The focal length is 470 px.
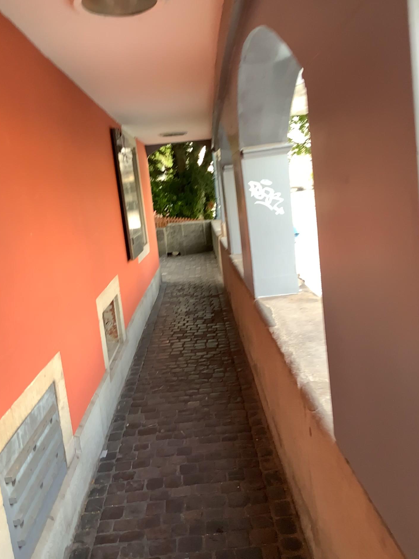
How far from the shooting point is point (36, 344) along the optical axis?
1940 mm

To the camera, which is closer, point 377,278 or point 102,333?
point 377,278

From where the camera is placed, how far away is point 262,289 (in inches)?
119

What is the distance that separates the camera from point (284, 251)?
9.68 ft

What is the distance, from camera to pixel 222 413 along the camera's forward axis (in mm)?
3048

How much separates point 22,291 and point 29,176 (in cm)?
54

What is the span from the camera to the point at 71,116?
294cm

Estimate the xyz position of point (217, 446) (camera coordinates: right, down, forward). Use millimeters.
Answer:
(48, 943, 2666)

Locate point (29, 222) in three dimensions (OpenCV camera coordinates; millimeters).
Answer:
(-755, -237, 1978)

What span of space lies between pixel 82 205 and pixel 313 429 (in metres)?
2.12

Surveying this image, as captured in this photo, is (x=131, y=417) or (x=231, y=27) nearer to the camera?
(x=231, y=27)

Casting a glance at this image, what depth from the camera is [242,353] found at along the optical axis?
3879 mm

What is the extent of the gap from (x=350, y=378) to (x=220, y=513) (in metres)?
1.37

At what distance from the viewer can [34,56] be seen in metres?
2.30

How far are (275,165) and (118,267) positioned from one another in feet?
5.97

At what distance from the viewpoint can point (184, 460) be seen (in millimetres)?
2555

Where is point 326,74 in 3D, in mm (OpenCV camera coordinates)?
(239, -418, 959)

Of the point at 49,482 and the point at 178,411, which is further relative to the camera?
the point at 178,411

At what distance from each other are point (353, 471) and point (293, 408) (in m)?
0.73

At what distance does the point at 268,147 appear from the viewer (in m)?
2.77

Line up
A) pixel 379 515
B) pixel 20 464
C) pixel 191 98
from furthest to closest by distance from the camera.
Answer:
pixel 191 98, pixel 20 464, pixel 379 515

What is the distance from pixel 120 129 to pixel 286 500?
385 centimetres

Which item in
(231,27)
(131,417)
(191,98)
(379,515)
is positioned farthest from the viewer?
(191,98)
